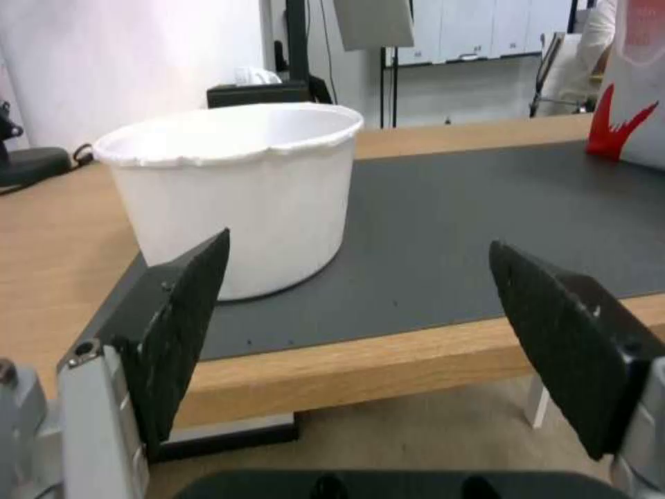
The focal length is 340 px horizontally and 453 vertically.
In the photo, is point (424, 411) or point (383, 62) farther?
point (383, 62)

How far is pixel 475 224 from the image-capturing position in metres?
0.355

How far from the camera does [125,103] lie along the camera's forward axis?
0.741 meters

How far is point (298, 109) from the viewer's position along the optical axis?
0.394 m

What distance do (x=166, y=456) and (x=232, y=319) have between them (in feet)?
3.536

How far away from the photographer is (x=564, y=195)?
1.314 feet

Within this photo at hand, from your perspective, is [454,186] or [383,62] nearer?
[454,186]

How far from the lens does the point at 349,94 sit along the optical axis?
2.943 meters

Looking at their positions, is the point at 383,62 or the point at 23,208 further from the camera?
the point at 383,62

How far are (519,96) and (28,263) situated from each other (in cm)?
364.3

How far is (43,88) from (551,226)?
0.949m

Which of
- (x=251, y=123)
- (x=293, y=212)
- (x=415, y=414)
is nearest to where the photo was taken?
(x=293, y=212)

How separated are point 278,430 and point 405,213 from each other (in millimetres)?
921

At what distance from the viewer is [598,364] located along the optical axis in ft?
0.248

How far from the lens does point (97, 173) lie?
1.962ft

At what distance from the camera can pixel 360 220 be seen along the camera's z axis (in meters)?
0.382

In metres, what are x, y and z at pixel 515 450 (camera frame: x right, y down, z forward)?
(0.597, 0.492, 1.097)

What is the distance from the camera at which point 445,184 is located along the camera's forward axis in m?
0.457

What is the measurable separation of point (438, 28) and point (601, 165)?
2.624 metres

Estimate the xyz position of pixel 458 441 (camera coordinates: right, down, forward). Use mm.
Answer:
(420, 477, 1123)

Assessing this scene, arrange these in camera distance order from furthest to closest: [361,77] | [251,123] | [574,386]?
[361,77]
[251,123]
[574,386]

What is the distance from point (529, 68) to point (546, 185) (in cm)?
325.6

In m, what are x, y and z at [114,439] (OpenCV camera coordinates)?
(-0.040, 0.026, 0.061)
